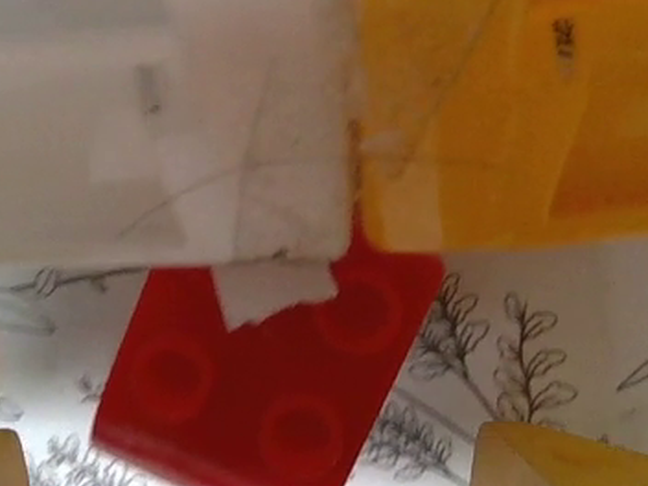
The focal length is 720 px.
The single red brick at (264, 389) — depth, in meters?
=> 0.085 m.
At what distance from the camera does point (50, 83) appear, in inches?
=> 2.1 in.
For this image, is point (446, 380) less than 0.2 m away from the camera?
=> Yes.
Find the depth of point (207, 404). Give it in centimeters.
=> 8.6 cm.
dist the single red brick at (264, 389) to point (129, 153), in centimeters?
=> 3.7 cm.
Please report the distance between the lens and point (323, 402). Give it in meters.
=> 0.085 m.
